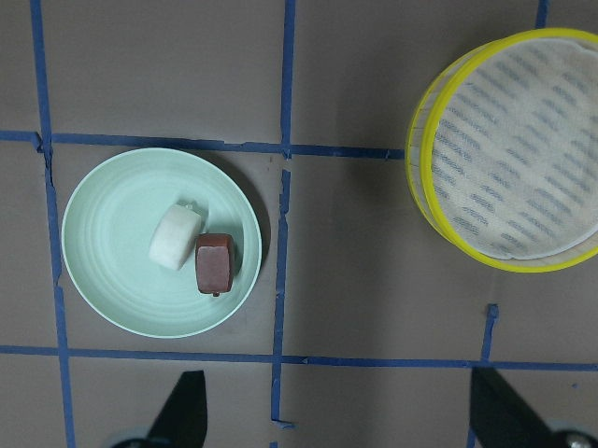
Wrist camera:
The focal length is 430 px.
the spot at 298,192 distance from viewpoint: 45.5 centimeters
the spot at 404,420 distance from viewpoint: 52.2 centimeters
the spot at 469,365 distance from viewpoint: 50.8 centimeters
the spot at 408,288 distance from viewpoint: 48.3 centimeters
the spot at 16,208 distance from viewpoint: 45.0 centimeters
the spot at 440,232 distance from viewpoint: 43.4 centimeters
